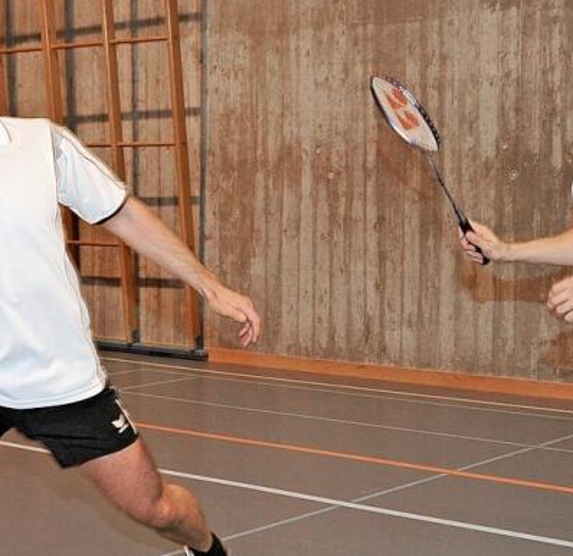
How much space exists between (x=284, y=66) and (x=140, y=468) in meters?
5.93

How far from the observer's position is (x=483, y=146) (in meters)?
8.01

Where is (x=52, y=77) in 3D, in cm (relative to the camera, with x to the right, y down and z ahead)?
(-175, -151, 971)

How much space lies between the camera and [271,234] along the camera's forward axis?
899 centimetres

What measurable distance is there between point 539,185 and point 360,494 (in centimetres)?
312

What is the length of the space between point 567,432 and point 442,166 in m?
2.20

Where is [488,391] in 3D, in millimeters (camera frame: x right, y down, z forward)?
(1227, 686, 8058)

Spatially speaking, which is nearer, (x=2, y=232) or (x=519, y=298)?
(x=2, y=232)

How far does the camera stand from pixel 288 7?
28.8 feet

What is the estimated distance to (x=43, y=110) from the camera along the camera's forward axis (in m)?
10.2

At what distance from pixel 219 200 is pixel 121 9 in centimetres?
167

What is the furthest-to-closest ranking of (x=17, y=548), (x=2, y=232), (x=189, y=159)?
(x=189, y=159) → (x=17, y=548) → (x=2, y=232)

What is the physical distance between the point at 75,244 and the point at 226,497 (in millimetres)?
5065

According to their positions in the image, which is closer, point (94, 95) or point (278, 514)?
point (278, 514)

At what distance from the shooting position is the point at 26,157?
10.3 feet

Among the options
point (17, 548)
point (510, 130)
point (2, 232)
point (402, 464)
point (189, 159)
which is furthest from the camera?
point (189, 159)

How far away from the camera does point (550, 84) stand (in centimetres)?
771

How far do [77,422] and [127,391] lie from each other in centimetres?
476

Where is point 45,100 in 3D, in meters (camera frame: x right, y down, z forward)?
(-1.89, -1.40, 10.17)

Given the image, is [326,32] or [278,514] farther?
[326,32]

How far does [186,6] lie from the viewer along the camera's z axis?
931cm

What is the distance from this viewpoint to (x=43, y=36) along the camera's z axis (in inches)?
380

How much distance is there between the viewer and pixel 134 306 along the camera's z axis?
9.75 m
